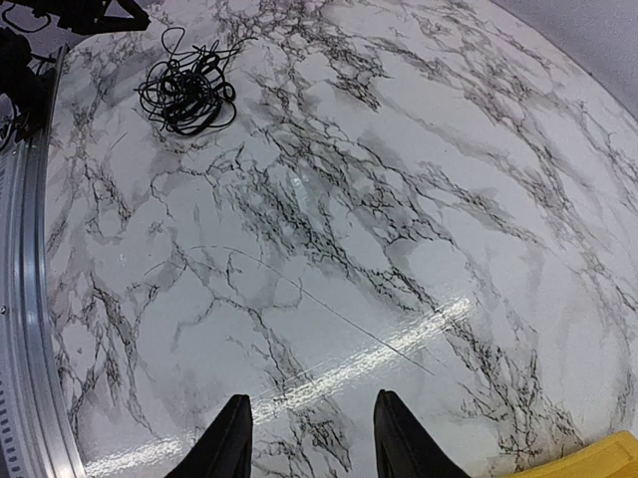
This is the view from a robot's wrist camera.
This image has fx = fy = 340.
Query: Estimate how far from the lens pixel column 301, row 440 is. Report lengths in cm. Answer in JSON.
Result: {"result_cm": 20.3}
Query: Hey, which is nearer the camera, pixel column 521, row 15 or pixel column 37, row 283? Answer in JSON.
Result: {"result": "pixel column 37, row 283"}
Query: Looking at this photo, what's the depth of pixel column 37, row 425? Report lengths in cm. Answer in JSON.
Result: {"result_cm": 21.8}
Query: camera-to-pixel column 77, row 143 minus camera-to-pixel column 198, row 163? Report lengths in cm. Answer in JSON.
Result: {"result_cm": 5.1}
Query: How far away does pixel column 40, row 238 sit from the point where this was shot? Report lengths in cm. Answer in JSON.
Result: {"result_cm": 31.0}
